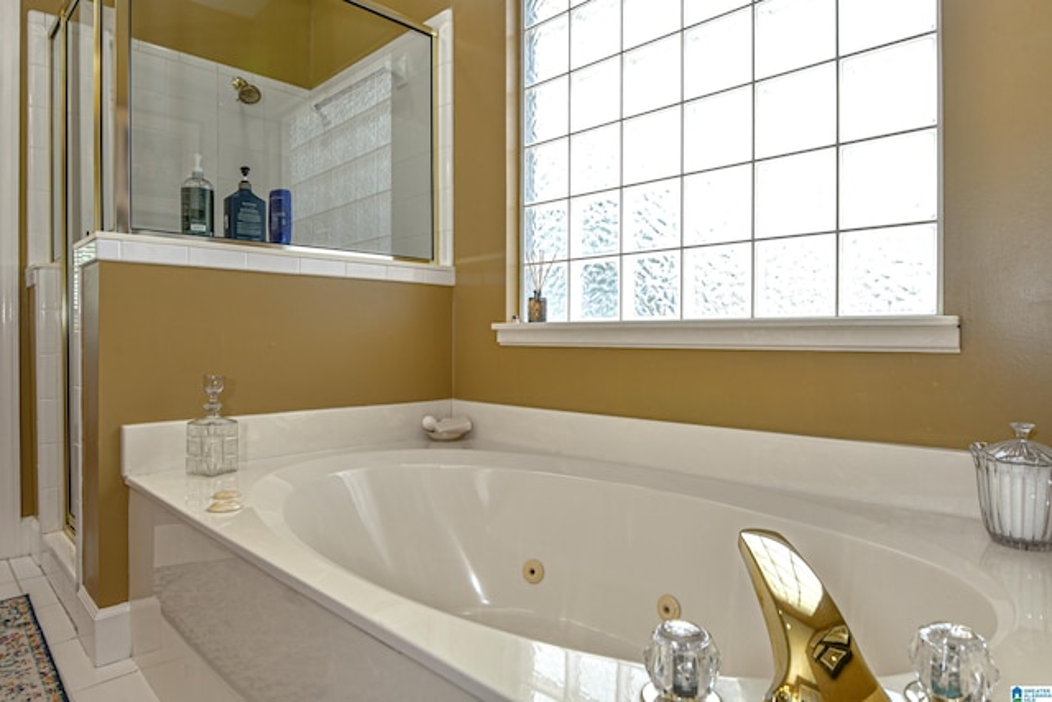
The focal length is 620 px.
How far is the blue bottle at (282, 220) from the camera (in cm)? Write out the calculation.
Edge pixels: (280, 188), (281, 244)
Physical size ≈ 19.5 cm
Size in the image = √((281 − 280)² + (244 − 188)²) = 56 px
Depth = focal length × physical size ÷ size in the image = 620 × 19.5 ÷ 56 = 215.9 cm
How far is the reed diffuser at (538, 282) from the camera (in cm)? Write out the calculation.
Edge pixels: (541, 250), (531, 323)
Physical size ≈ 26.0 cm
Size in the image = √((541 − 531)² + (323 − 250)²) = 74 px
Depth = focal length × physical size ÷ size in the image = 620 × 26.0 ÷ 74 = 217.8 cm
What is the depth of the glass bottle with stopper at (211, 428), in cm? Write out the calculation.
Edge pixels: (212, 374), (212, 477)
Physical size ≈ 28.2 cm
Size in the image = 477 − 374 = 103 px
Depth = focal length × physical size ÷ size in the image = 620 × 28.2 ÷ 103 = 169.7 cm
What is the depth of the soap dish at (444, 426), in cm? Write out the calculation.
Edge pixels: (421, 426), (472, 428)
Physical size ≈ 18.3 cm
Size in the image = √((472 − 421)² + (428 − 426)²) = 51 px
Depth = focal length × physical size ÷ size in the image = 620 × 18.3 ÷ 51 = 222.5 cm
